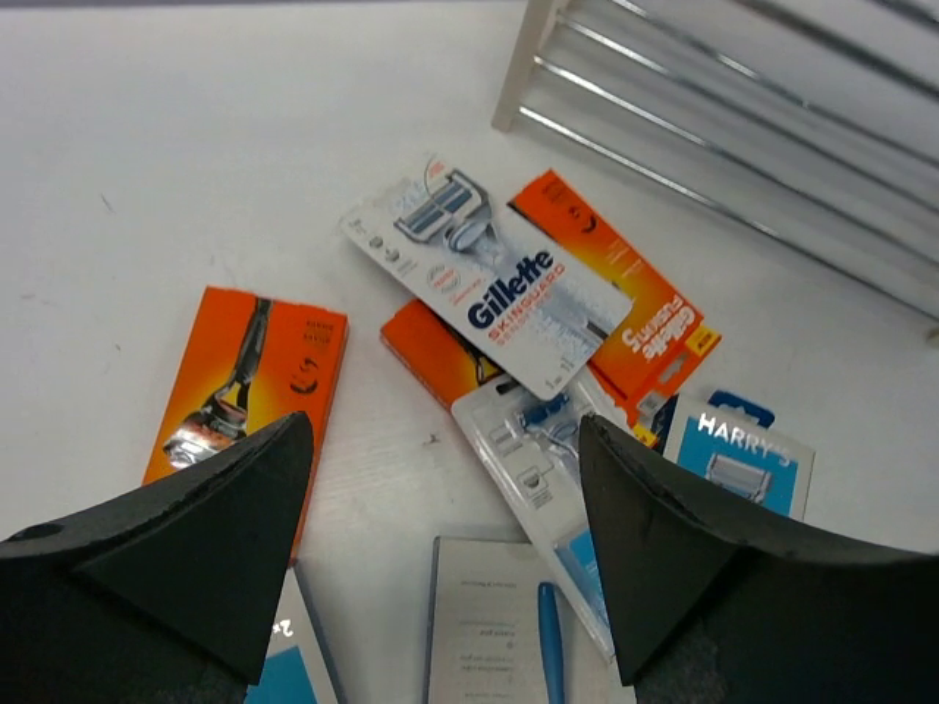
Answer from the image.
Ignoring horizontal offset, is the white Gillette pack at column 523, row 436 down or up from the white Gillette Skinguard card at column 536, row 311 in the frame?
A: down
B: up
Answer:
A
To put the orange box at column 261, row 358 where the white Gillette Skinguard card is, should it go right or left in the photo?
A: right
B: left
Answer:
A
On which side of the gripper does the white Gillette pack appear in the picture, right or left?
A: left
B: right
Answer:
B
